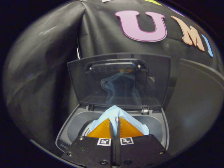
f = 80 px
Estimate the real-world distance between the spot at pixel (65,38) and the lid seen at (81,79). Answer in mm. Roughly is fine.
approx. 295 millimetres
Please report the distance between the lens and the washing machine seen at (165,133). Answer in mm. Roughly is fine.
approx. 138 millimetres
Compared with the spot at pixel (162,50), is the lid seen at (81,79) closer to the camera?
yes
